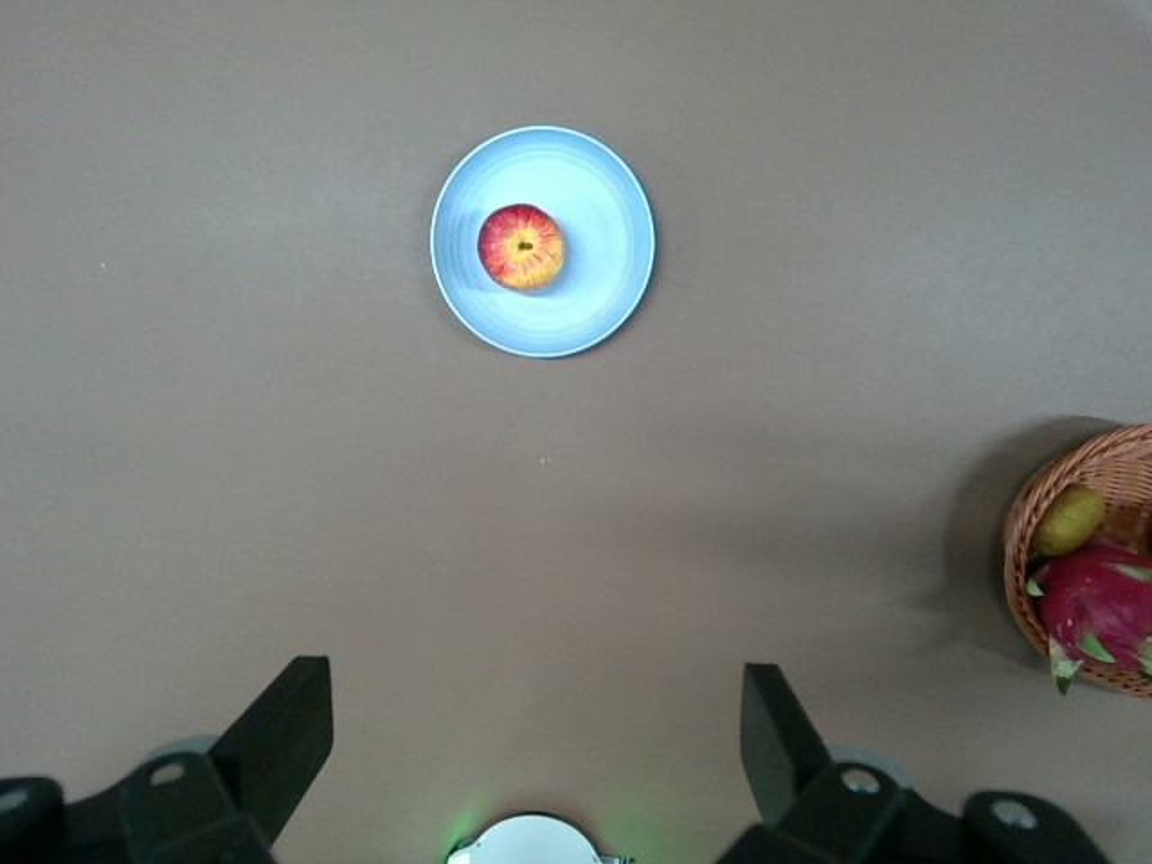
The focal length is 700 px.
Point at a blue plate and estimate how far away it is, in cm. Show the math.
Pixel: (558, 170)
Endpoints: (542, 126), (542, 357)
Apparent span = 357 - 126 = 231 px
Real span ≈ 20.1 cm
Depth = focal length * real span / apparent span = 700 * 20.1 / 231 = 60.9 cm
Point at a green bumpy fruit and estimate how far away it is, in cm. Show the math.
Pixel: (1070, 521)
Endpoints: (1044, 555), (1093, 490)
Apparent span = sqrt((1093 - 1044)^2 + (555 - 490)^2) = 81 px
Real span ≈ 7.0 cm
Depth = focal length * real span / apparent span = 700 * 7.0 / 81 = 60.5 cm
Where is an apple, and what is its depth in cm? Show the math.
Pixel: (522, 242)
Endpoints: (520, 204), (520, 290)
Apparent span = 290 - 204 = 86 px
Real span ≈ 7.0 cm
Depth = focal length * real span / apparent span = 700 * 7.0 / 86 = 57.0 cm
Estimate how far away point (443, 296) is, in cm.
62.6
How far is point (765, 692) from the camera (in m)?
0.135
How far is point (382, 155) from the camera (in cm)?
62.9
